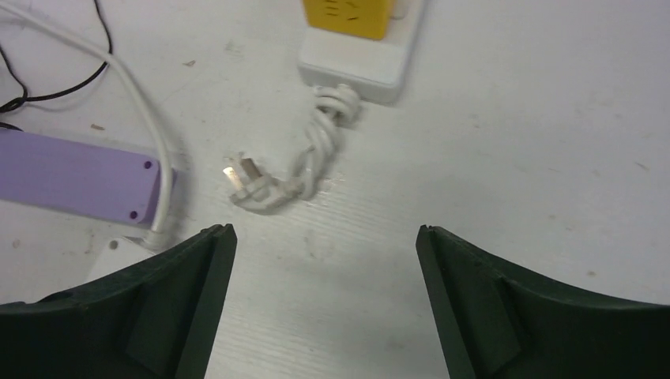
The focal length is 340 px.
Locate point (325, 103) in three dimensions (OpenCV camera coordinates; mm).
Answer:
(-5, -64, 256)

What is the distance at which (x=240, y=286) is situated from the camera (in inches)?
9.96

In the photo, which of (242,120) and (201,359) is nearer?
(201,359)

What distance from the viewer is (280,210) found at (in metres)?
0.261

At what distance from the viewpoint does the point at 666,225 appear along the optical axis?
243 millimetres

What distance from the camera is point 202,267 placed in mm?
112

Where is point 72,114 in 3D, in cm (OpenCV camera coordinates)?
(-21.9, -6.3, 28.5)

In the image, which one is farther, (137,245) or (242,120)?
(242,120)

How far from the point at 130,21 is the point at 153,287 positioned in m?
0.305

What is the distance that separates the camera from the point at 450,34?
0.277 meters

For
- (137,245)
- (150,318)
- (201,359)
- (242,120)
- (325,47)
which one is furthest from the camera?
(242,120)

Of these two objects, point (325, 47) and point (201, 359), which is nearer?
point (201, 359)

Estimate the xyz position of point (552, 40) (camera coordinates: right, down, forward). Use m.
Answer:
(0.177, -0.119, 0.272)

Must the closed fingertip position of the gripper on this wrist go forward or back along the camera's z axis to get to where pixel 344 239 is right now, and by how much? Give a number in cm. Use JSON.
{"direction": "forward", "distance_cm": 10.5}

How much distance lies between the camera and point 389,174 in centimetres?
26.1

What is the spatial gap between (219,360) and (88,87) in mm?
248

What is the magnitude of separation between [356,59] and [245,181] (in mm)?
122

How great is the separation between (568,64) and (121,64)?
368 mm

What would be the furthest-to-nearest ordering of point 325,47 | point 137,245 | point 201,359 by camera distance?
point 325,47, point 137,245, point 201,359

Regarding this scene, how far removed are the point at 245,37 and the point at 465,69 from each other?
0.183 metres

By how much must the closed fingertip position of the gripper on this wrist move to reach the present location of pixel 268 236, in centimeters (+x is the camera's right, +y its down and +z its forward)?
(-4.5, 1.7, 10.9)

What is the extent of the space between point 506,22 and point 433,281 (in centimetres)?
24.9

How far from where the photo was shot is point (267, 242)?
25.7cm

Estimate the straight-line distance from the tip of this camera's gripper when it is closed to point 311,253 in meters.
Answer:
0.109

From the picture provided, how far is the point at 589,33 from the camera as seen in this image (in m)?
0.271

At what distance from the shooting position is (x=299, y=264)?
253 mm

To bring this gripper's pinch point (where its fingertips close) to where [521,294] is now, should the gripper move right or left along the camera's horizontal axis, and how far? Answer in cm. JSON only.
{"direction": "right", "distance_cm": 4.3}
